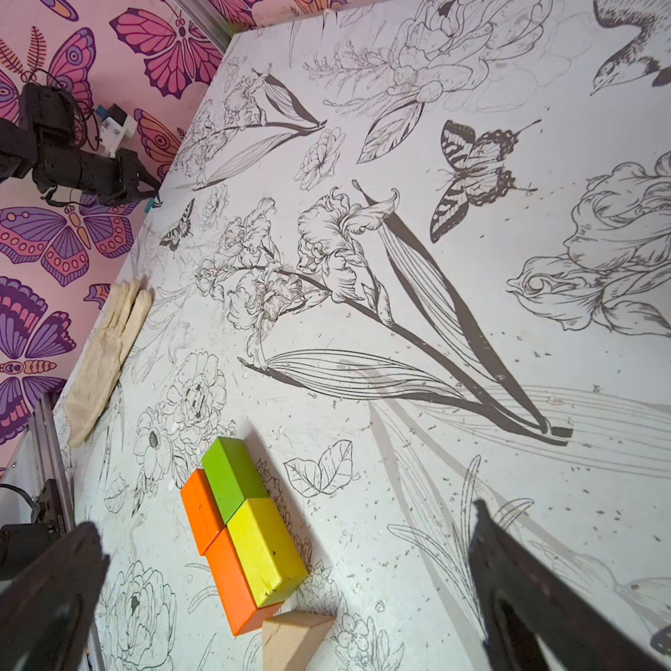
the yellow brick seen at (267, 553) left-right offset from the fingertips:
left 0.011 m
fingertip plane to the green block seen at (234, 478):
0.160 m
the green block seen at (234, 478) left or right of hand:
left
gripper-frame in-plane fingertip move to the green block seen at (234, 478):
left 0.040 m and down 0.150 m
